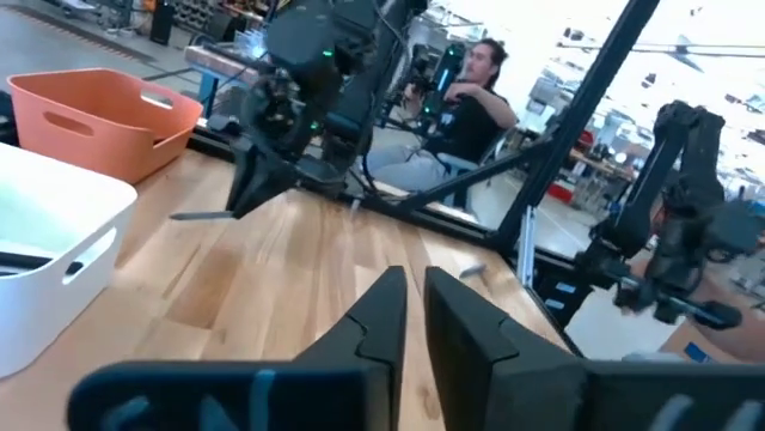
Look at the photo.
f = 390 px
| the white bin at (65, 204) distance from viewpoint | 0.302 metres |
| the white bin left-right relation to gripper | left |
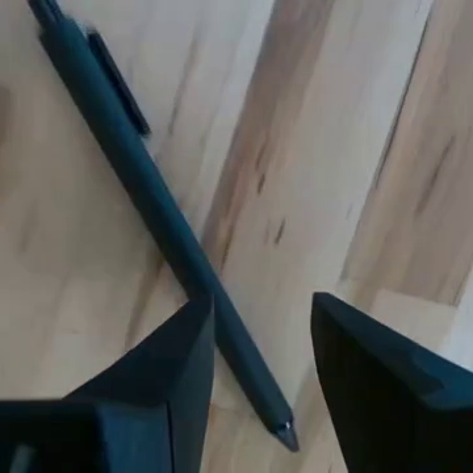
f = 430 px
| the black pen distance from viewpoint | 0.103 metres |
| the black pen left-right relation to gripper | left |
